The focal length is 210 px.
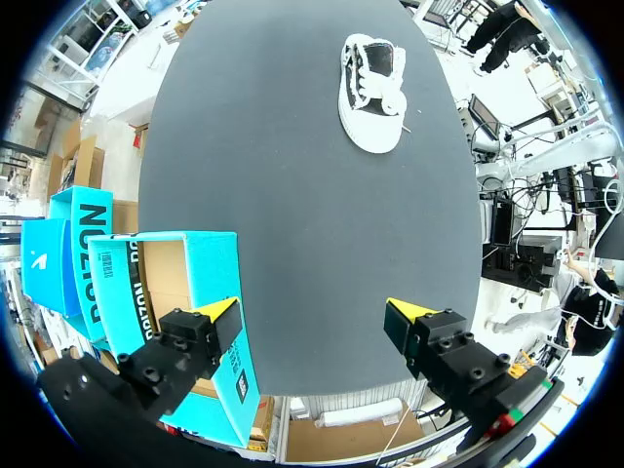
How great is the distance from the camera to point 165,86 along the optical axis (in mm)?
303

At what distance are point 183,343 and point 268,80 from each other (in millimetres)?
413

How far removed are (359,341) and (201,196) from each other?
0.371m

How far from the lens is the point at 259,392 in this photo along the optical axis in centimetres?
31.2

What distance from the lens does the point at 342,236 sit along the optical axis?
315 mm

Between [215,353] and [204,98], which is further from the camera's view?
[204,98]

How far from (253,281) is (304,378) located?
216 millimetres

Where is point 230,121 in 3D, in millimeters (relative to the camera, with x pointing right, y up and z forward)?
(-148, 192, 309)

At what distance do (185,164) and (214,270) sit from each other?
0.221 meters

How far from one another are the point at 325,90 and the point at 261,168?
0.610ft

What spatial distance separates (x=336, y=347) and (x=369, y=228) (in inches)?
8.40

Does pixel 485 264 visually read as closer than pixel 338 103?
No

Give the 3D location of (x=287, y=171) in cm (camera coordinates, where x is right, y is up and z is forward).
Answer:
(-4.2, 9.1, 31.2)

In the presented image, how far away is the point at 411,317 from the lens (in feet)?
0.269

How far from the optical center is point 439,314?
7.6 cm

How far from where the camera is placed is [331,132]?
0.313 metres

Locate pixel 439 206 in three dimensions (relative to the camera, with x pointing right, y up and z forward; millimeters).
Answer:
(224, 42, 319)

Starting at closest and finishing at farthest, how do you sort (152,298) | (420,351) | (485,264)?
(420,351) < (152,298) < (485,264)

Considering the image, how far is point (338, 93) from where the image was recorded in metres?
0.313

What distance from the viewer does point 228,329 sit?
9.3cm

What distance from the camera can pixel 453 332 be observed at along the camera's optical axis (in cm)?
6.3

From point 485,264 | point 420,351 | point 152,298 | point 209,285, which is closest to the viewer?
point 420,351
